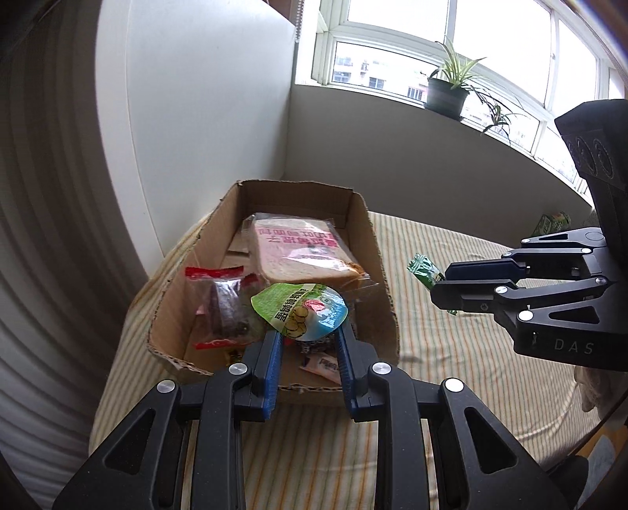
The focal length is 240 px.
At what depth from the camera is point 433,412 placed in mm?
61

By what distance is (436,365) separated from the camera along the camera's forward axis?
0.640 ft

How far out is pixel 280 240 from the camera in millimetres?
204

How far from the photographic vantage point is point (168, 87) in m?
0.17

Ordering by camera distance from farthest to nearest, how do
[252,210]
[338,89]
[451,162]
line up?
[451,162]
[338,89]
[252,210]

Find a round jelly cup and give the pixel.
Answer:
(300, 310)

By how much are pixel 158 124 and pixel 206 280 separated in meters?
0.17

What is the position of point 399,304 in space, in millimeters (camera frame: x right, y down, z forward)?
(99, 49, 252)

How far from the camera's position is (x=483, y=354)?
0.20 metres

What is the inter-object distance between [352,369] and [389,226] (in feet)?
1.04

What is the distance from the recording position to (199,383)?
0.07m

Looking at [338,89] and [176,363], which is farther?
[338,89]

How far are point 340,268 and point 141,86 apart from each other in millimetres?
244

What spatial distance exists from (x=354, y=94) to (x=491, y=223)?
27.63 inches

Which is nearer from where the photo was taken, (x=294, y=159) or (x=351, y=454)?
(x=351, y=454)

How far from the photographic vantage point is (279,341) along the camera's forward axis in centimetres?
9.7

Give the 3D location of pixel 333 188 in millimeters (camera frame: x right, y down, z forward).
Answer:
(31, -96, 310)

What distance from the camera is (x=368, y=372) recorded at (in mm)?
76

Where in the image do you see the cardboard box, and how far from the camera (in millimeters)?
(374, 252), 223 millimeters
